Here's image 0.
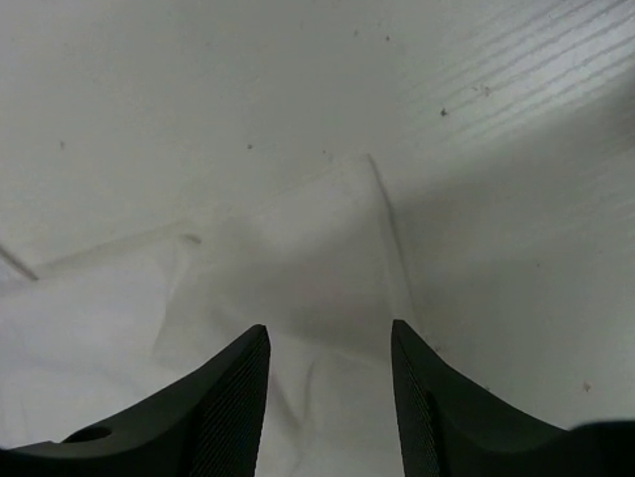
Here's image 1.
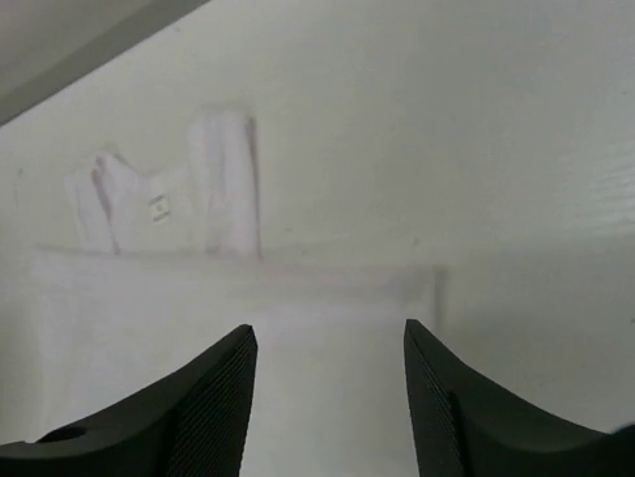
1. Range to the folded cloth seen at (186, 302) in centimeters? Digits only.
32.6
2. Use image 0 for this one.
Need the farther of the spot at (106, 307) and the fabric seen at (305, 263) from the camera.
spot at (106, 307)
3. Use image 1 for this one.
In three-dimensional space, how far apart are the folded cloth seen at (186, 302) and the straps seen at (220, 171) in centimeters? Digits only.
8.5
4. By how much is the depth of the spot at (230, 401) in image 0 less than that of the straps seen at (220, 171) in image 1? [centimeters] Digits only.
21.2
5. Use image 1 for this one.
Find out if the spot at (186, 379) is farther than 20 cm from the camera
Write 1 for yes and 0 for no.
0
